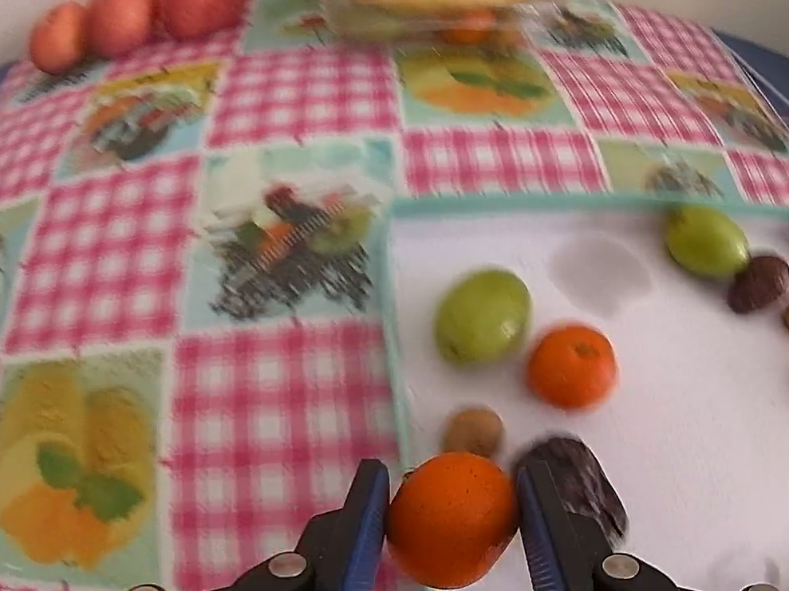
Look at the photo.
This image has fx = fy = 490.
[request] Suppose someone pokes the white tray located at [742, 486] so it slides left in the picture; does it go away from the centre or toward the centre of the frame?
[reply] toward the centre
[request] Gust hitting the white tray located at [742, 486] on its centre-facing side: would it move left or right in the photo?
[reply] right
